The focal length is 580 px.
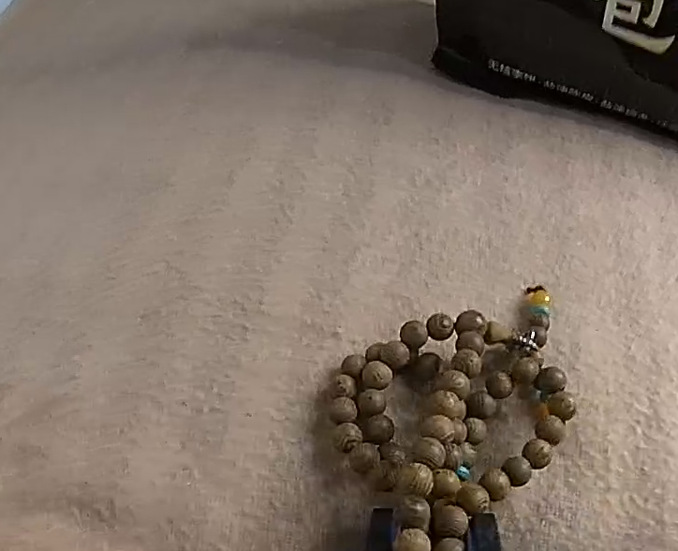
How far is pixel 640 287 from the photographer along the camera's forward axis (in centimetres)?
15.7

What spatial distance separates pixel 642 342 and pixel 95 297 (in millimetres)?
155

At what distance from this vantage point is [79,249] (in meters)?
0.167

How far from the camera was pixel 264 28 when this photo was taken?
0.248 m

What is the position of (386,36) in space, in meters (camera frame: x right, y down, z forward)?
(0.018, -0.108, 0.243)

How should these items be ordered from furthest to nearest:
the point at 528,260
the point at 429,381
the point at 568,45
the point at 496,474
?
the point at 568,45
the point at 528,260
the point at 429,381
the point at 496,474

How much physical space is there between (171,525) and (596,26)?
209mm

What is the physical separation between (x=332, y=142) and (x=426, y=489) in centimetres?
12.4

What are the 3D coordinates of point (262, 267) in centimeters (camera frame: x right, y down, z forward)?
(-2.1, -0.3, 16.0)

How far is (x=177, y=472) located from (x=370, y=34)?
0.200 m

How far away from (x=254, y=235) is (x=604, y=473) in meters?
0.115

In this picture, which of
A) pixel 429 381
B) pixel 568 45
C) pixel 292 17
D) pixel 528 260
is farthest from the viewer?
pixel 292 17

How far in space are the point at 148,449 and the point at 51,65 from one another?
20.5 cm

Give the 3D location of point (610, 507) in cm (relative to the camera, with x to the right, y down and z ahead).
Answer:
(6.3, 5.3, 11.6)

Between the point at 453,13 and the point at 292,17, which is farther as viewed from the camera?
the point at 292,17

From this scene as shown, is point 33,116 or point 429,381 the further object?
point 33,116

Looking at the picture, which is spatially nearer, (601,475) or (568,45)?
(601,475)

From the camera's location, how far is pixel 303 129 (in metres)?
0.199

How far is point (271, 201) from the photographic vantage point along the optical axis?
0.580ft

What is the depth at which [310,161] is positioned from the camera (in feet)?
0.616

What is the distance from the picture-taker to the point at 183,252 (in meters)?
0.165

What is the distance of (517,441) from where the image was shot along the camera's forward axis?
12.8 centimetres

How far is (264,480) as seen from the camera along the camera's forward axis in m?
0.123
